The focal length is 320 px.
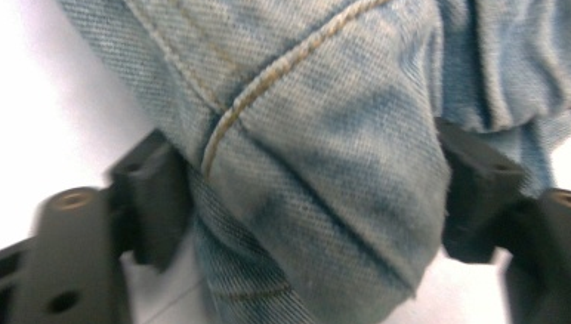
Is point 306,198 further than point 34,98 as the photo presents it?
No

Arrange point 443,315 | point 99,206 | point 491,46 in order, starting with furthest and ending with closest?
point 443,315 > point 491,46 > point 99,206

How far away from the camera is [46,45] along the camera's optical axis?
0.316 ft

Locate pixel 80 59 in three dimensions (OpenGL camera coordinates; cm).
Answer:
(-6.4, 3.2, -9.8)

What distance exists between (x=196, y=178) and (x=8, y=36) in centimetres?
7.7

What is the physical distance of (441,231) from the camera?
0.070m

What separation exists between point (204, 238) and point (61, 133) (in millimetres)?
55

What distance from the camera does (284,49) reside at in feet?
0.179

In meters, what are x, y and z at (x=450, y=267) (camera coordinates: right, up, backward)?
(0.060, -0.038, -0.116)

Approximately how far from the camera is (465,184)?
0.220 ft

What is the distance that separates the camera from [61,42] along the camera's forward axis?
0.321ft

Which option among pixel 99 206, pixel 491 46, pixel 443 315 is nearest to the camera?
pixel 99 206

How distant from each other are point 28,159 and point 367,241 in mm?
93

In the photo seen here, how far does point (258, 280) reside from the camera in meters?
0.077

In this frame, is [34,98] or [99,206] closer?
[99,206]

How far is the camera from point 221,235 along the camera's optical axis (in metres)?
0.074

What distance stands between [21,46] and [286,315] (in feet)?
0.356

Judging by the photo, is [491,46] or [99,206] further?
[491,46]

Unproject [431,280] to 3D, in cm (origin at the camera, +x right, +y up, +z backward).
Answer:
(5.1, -4.2, -11.2)

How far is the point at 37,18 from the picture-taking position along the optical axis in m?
0.097

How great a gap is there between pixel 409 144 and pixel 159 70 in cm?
5.2

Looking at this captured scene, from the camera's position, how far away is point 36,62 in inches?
3.71

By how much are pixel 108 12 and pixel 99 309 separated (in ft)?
0.184
